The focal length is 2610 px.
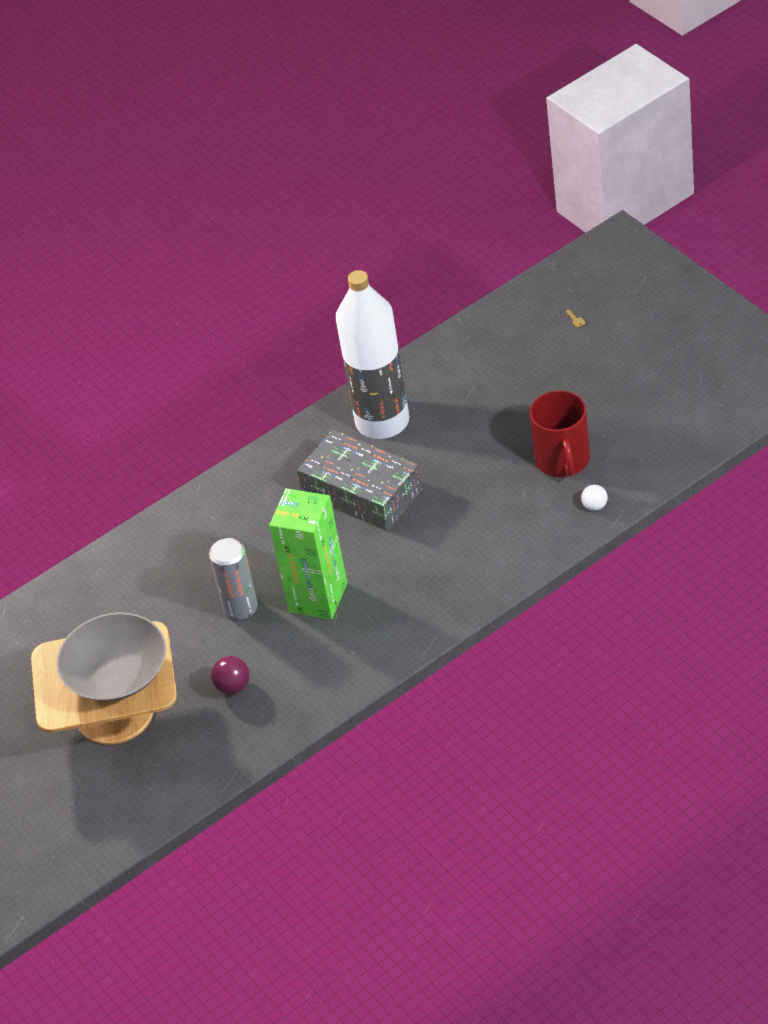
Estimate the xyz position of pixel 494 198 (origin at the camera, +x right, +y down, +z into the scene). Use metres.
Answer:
(0.244, -0.691, 5.746)

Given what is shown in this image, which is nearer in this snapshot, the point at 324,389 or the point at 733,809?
the point at 733,809

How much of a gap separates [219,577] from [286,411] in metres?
1.54

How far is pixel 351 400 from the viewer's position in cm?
413.0

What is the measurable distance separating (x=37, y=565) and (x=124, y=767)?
1.46m

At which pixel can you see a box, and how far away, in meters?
(361, 479), 4.018 meters

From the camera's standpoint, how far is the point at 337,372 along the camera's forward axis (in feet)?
17.84

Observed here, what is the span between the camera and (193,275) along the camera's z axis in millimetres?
5695

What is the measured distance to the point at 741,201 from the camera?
18.514ft

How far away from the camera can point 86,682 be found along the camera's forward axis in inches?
147.98

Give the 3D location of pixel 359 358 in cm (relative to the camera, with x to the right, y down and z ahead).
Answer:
(-3.8, -23.7, 402.4)

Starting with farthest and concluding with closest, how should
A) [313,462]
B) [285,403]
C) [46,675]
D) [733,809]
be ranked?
[285,403] > [733,809] > [313,462] > [46,675]

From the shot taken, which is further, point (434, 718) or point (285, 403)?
point (285, 403)

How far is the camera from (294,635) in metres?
3.90

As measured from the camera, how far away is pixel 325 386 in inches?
213.20

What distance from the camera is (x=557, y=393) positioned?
4.03 metres

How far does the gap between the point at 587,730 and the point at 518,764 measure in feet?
0.47

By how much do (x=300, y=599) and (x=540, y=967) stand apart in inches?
35.93

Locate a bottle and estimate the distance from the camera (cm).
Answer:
(372, 360), 402.5 cm
